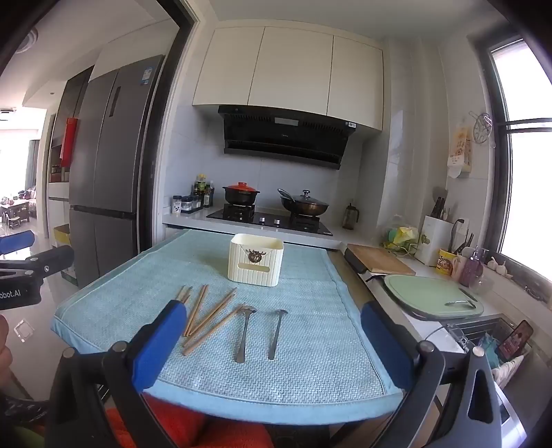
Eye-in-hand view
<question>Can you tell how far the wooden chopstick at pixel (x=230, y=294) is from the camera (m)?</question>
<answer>Estimated at 0.561 meters.</answer>
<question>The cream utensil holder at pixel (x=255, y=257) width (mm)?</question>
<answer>I'd estimate 158 millimeters.</answer>
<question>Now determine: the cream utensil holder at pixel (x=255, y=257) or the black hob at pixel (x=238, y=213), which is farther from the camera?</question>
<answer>The black hob is further.</answer>
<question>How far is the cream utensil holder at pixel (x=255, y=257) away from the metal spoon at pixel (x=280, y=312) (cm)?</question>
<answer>They're about 18.5 centimeters apart.</answer>
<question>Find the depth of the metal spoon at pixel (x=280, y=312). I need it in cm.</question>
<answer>The depth is 51.4 centimeters.</answer>
